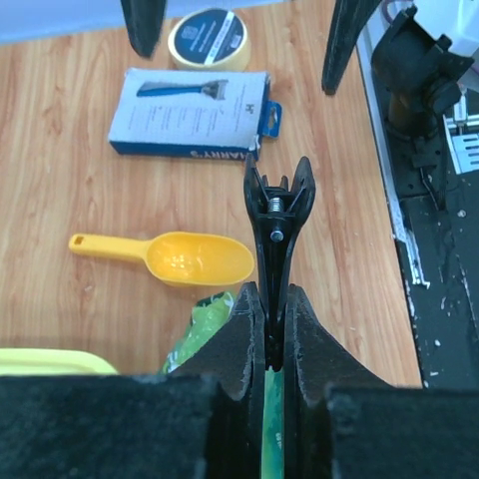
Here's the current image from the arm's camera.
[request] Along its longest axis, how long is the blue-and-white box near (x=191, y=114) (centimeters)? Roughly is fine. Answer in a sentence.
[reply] Measured along its longest side, the blue-and-white box near (x=191, y=114) is about 21 cm.
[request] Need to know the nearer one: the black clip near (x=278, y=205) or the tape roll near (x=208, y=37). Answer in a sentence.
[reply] Measured from the camera, the closer of the black clip near (x=278, y=205) and the tape roll near (x=208, y=37) is the black clip.
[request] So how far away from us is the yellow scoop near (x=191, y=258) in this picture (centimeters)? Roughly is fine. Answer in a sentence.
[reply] Measured from the camera, the yellow scoop near (x=191, y=258) is 48 cm away.
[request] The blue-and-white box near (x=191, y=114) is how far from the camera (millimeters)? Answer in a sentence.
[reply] The blue-and-white box near (x=191, y=114) appears at a camera distance of 536 mm.
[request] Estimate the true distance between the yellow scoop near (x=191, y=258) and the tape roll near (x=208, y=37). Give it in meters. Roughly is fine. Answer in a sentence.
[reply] Between the yellow scoop near (x=191, y=258) and the tape roll near (x=208, y=37), the distance is 0.31 m.
